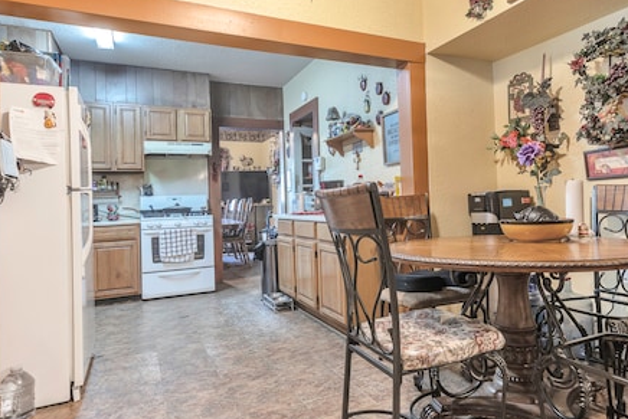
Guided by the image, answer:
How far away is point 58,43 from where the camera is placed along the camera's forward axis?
4.42 metres

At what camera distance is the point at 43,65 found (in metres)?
2.40

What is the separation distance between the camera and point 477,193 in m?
2.98

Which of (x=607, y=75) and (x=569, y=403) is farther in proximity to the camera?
(x=607, y=75)

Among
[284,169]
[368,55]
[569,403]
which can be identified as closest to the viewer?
[569,403]

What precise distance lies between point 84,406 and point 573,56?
342 centimetres

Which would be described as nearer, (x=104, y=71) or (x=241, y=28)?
(x=241, y=28)

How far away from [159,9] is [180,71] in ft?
10.0

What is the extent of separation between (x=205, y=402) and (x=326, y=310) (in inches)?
49.9

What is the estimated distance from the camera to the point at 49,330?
2253mm

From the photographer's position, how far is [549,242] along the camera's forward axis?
1.62 m

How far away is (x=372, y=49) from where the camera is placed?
2.81m

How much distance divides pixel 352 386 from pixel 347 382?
2.03 ft

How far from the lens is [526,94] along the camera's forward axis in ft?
9.12

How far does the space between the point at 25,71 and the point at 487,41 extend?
9.10 ft

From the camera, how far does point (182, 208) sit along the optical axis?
17.2ft

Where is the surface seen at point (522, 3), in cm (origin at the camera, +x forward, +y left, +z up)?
(221, -118, 117)

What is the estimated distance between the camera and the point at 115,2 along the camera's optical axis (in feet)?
7.48

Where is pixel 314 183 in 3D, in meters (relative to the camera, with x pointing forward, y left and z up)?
(5.25, -0.03, 0.33)

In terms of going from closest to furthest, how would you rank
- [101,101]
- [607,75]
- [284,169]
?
1. [607,75]
2. [101,101]
3. [284,169]

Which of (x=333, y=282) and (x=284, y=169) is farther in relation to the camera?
(x=284, y=169)

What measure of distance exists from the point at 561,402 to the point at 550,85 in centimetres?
203

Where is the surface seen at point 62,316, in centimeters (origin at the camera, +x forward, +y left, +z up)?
(227, 124, -53)
